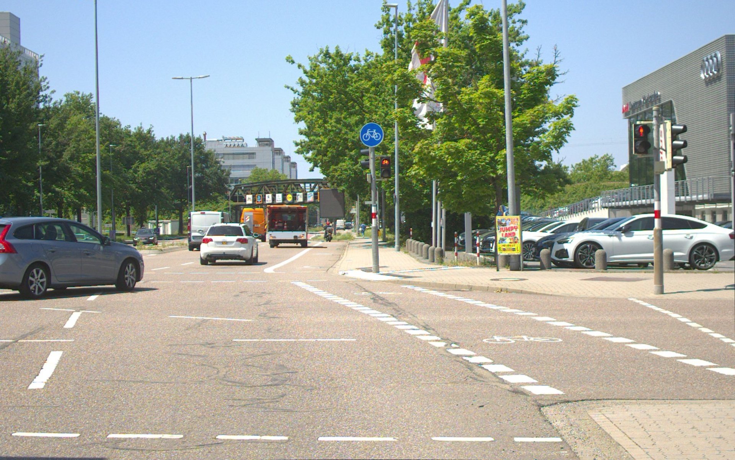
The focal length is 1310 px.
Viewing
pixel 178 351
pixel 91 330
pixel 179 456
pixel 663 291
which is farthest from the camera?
pixel 663 291

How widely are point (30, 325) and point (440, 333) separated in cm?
551

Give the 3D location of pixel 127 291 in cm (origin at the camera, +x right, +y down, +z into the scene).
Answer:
(-459, 126, 2529)

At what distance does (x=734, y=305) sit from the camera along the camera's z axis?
2046 centimetres

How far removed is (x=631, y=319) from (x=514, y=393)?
23.6 ft

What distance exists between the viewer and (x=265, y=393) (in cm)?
1068

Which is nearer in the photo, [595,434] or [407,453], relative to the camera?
[407,453]

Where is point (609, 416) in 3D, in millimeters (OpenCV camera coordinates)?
(1784, 1385, 9569)

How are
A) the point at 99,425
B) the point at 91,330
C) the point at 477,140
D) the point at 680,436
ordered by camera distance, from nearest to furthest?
the point at 680,436 → the point at 99,425 → the point at 91,330 → the point at 477,140

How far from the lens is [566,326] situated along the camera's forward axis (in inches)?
651

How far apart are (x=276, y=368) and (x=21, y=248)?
37.9ft

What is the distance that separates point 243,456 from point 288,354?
5.55 meters

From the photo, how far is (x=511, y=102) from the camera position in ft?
107

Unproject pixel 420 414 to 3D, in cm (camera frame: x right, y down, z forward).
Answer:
(41, 138, 965)

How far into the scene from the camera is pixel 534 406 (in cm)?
1001

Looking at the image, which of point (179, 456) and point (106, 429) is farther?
point (106, 429)

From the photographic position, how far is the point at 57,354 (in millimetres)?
13664

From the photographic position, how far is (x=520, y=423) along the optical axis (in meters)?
9.25

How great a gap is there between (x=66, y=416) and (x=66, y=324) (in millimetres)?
8042

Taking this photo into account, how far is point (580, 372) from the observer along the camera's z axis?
12.1 metres

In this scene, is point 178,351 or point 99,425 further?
point 178,351

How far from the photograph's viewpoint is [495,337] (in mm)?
15198

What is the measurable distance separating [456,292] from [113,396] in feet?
47.3
